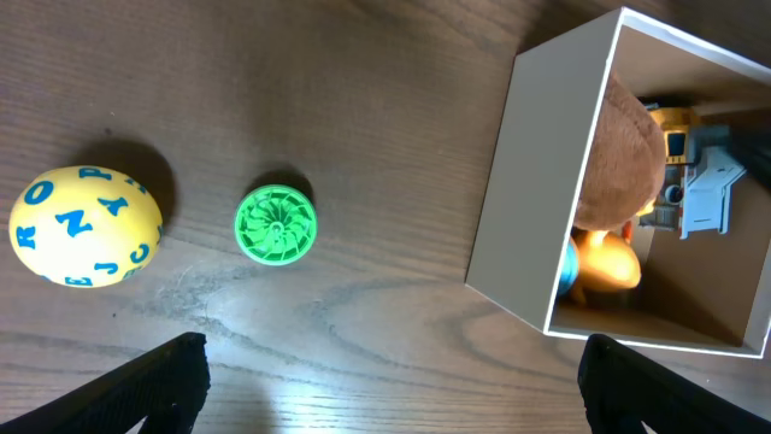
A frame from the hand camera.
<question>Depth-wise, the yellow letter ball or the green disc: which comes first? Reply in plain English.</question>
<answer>The yellow letter ball is closer.</answer>
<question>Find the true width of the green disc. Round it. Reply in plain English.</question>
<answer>Maybe 5 centimetres.</answer>
